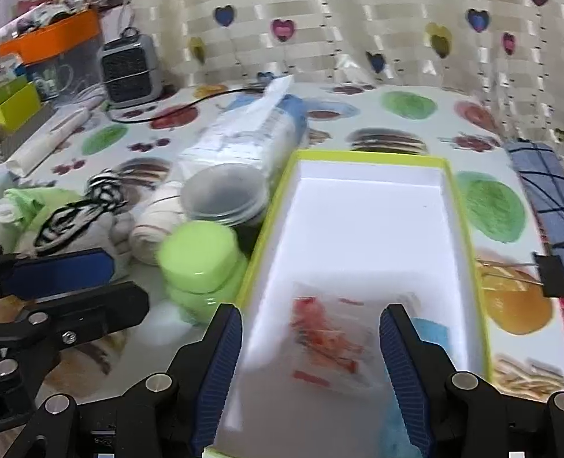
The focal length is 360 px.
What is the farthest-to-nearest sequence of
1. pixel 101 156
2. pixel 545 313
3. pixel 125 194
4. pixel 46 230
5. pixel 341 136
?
pixel 101 156, pixel 341 136, pixel 125 194, pixel 46 230, pixel 545 313

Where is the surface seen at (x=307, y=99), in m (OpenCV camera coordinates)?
(0.038, -0.204, 0.532)

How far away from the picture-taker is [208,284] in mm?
211

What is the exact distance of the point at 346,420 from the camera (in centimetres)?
18.3

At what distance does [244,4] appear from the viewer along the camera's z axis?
0.601 m

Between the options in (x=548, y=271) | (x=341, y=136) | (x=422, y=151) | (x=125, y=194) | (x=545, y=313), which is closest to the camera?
(x=545, y=313)

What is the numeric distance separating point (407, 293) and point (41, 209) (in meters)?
0.358

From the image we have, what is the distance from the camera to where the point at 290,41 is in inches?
25.45

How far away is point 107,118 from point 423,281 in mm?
607

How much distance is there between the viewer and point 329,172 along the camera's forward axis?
349 mm

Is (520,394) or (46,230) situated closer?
(520,394)

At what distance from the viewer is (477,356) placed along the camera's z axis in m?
0.180

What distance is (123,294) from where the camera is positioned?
0.129m

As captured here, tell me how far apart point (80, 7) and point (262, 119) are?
765 millimetres

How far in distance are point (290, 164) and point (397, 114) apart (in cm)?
22.6

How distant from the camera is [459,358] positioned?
198 mm

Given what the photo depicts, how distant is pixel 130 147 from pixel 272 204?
0.995ft

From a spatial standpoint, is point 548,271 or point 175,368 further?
point 548,271

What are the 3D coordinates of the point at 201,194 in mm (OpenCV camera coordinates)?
(-61, -26, 266)

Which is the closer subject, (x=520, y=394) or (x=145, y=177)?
(x=520, y=394)

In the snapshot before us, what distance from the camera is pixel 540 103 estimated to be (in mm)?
590

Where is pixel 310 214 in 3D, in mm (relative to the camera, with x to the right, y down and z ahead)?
(25, -13, 321)

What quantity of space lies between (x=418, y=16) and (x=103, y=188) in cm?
62.3
